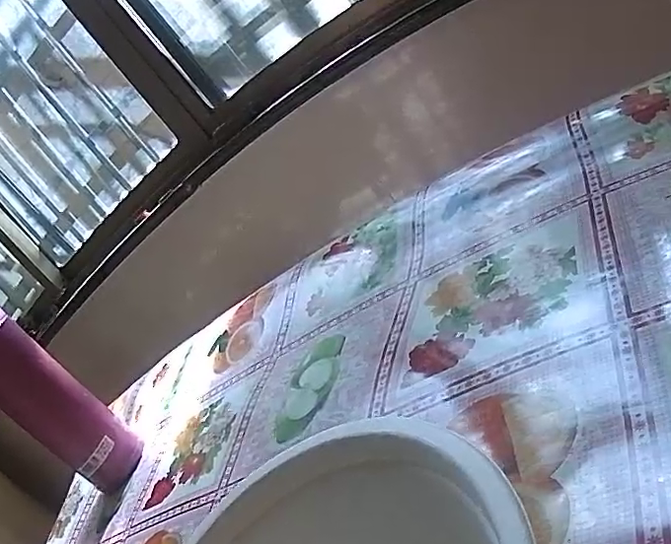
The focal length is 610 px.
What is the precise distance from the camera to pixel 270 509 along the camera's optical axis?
0.612 feet

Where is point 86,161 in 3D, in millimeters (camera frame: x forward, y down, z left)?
(1419, -306, 626)

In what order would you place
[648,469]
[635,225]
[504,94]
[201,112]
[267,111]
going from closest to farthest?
1. [648,469]
2. [635,225]
3. [504,94]
4. [267,111]
5. [201,112]

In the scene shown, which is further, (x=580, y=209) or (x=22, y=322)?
(x=22, y=322)

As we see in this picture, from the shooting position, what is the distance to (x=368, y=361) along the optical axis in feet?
1.06

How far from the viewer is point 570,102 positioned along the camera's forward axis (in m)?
0.97

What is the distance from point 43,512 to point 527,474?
200.0cm

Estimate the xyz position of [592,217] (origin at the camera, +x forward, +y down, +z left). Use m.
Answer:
(0.290, -0.032, -0.127)

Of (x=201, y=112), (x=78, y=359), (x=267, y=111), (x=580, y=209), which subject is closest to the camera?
(x=580, y=209)

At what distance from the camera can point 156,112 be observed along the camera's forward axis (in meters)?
1.30

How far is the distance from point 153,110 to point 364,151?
0.52m

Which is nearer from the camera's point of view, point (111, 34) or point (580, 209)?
point (580, 209)

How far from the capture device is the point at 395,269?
0.40 meters

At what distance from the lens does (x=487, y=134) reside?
103.7 centimetres

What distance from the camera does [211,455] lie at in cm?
38.4

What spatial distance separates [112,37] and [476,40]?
30.87 inches

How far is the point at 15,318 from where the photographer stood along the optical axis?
1.70 metres

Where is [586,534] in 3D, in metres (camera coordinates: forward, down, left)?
(0.151, 0.075, -0.071)

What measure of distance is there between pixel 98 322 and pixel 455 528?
147.0cm

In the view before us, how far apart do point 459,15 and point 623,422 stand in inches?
36.08

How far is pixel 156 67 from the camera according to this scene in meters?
1.25

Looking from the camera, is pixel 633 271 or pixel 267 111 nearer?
pixel 633 271

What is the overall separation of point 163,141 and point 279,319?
102.2 centimetres
